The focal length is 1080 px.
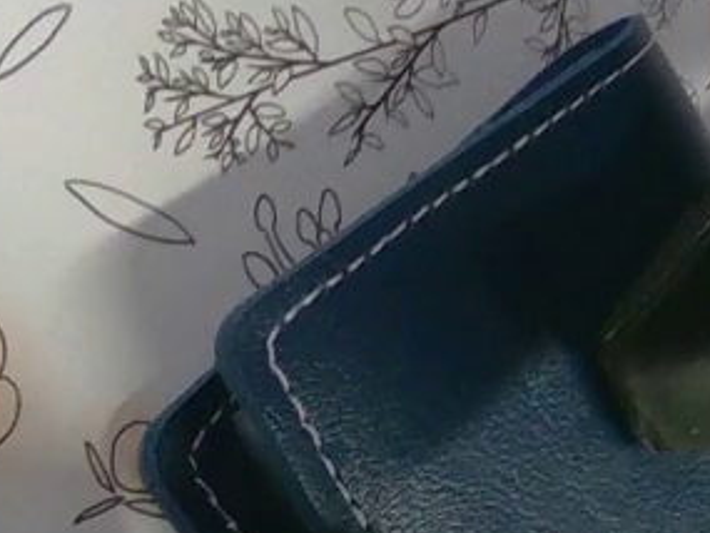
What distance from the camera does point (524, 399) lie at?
109 millimetres

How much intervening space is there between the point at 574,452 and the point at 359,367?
1.06 inches

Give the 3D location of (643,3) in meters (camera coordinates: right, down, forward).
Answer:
(0.039, -0.036, 0.150)

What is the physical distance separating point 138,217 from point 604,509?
55 millimetres

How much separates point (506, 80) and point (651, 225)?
0.083ft

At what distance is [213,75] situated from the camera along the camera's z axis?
110 mm

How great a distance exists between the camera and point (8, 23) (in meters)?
0.097

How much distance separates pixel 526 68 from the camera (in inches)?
5.35

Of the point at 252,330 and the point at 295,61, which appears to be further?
the point at 295,61

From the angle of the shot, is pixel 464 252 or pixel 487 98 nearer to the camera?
pixel 464 252

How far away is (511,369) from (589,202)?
2.2 cm

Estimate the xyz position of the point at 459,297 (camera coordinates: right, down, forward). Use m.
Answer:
(0.010, 0.003, 0.107)

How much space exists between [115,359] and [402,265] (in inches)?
1.12

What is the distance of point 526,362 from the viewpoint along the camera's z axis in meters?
0.110

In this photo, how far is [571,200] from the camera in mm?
117

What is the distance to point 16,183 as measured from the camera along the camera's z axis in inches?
3.80

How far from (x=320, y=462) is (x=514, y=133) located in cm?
4.1

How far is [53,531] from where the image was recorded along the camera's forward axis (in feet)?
0.314

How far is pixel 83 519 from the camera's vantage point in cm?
9.7

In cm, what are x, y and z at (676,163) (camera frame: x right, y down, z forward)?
(3.7, -1.2, 12.7)

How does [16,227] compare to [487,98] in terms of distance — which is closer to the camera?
[16,227]
